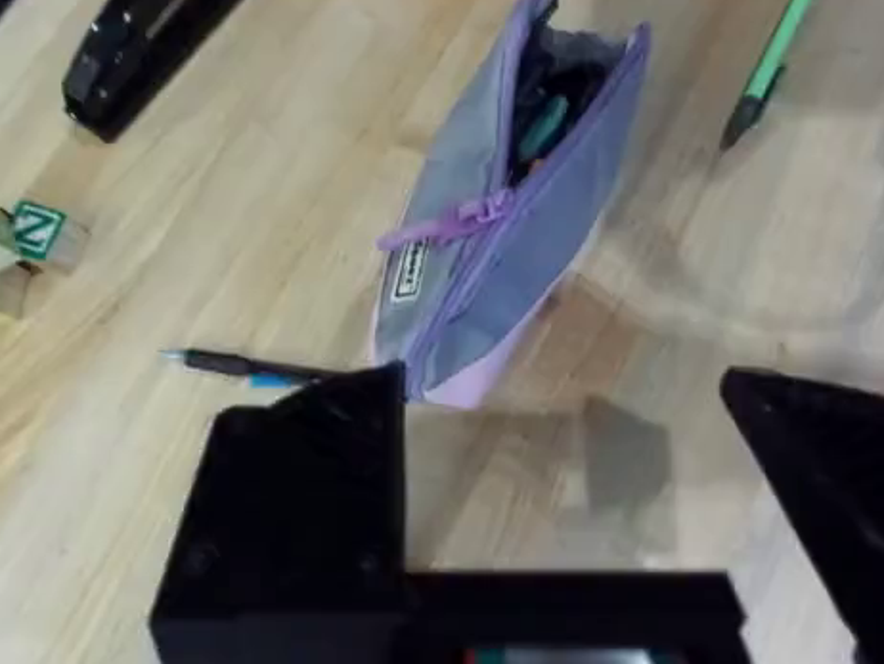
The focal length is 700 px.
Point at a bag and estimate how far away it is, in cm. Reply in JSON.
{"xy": [483, 245], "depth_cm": 31.6}
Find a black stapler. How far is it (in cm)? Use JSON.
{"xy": [165, 12], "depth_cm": 41.7}
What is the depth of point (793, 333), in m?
0.396
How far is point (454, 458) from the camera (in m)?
0.383
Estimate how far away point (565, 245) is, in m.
0.354
